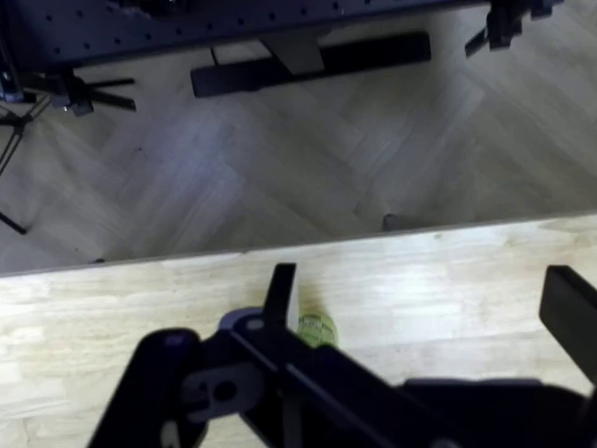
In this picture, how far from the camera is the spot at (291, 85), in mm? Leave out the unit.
1261
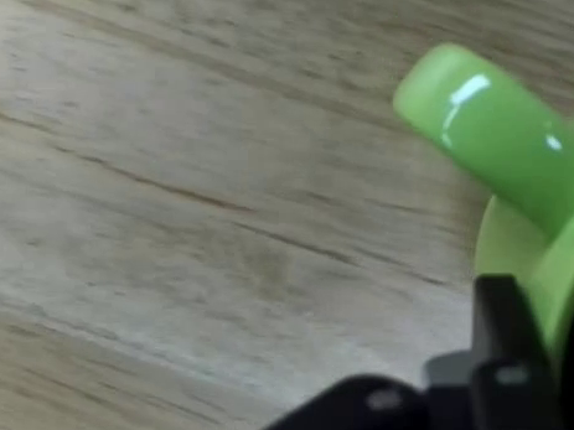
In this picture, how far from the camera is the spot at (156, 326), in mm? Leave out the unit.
290
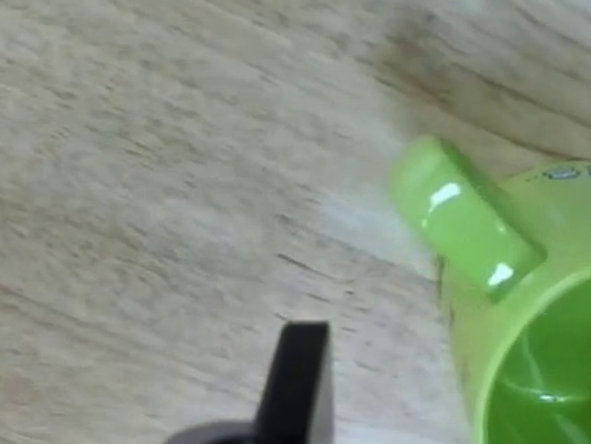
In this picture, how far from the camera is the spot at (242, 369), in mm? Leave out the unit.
333
